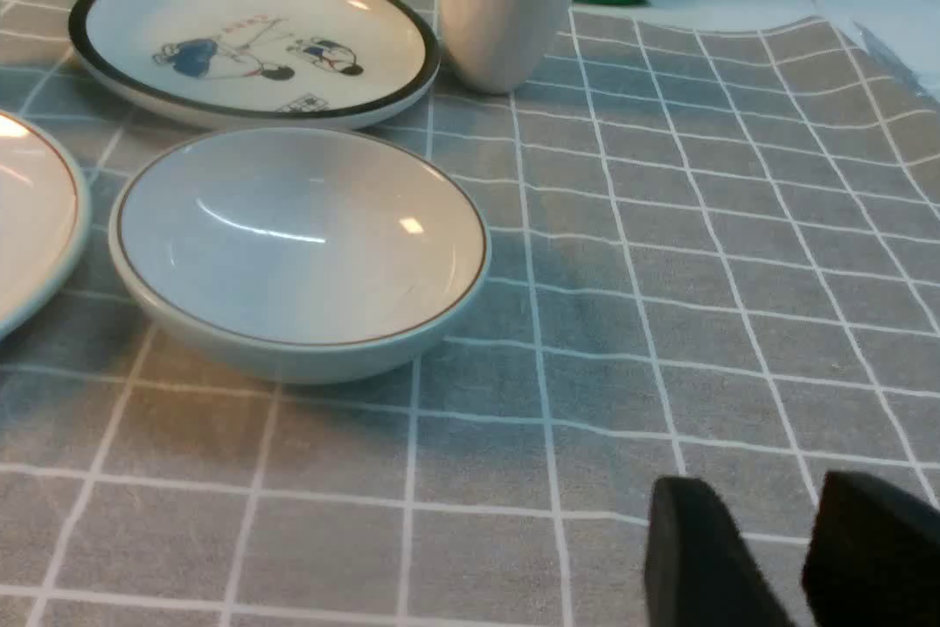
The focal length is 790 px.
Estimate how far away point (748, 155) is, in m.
0.46
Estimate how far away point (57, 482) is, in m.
0.24
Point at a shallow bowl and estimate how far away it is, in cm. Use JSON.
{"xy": [298, 244], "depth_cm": 32.5}
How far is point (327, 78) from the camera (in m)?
0.43
